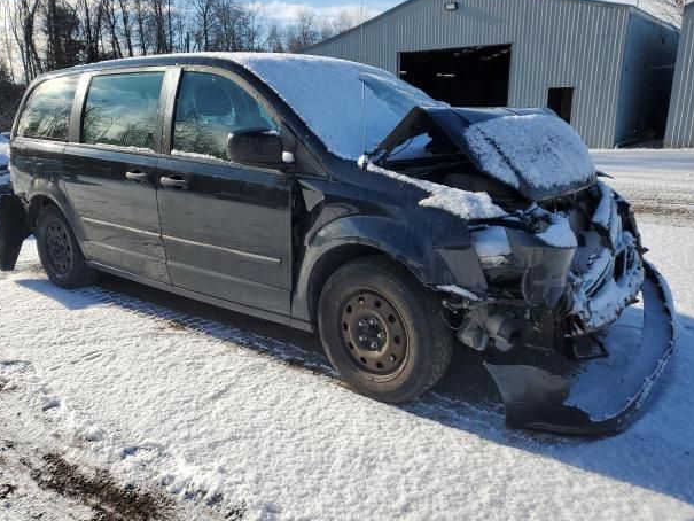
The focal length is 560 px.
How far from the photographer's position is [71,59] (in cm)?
4136

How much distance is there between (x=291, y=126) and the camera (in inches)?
126

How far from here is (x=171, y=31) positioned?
50.5 meters

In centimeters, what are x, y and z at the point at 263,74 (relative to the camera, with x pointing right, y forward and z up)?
(-51, 343, 113)

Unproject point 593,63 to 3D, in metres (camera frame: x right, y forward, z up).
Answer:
(8.34, 19.21, 6.65)

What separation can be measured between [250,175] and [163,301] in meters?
1.89

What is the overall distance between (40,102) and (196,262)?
2.60 m

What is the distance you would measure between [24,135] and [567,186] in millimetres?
4686

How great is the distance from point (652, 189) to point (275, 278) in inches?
351

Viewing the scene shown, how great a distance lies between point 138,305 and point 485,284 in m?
3.10

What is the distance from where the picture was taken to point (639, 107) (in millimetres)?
21695

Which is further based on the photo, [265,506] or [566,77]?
[566,77]

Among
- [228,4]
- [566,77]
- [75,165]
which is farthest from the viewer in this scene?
[228,4]

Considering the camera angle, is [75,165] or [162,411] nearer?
[162,411]

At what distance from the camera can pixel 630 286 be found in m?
3.25

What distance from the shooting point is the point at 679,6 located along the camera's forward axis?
4442cm

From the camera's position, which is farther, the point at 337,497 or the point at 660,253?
the point at 660,253

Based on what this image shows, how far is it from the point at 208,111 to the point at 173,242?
917 millimetres

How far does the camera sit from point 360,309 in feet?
9.98

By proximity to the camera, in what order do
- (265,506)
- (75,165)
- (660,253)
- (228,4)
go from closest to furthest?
1. (265,506)
2. (75,165)
3. (660,253)
4. (228,4)

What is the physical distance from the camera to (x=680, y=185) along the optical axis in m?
10.4

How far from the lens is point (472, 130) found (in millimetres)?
2945

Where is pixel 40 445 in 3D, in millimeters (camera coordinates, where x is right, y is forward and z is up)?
(-1467, 2679, -887)
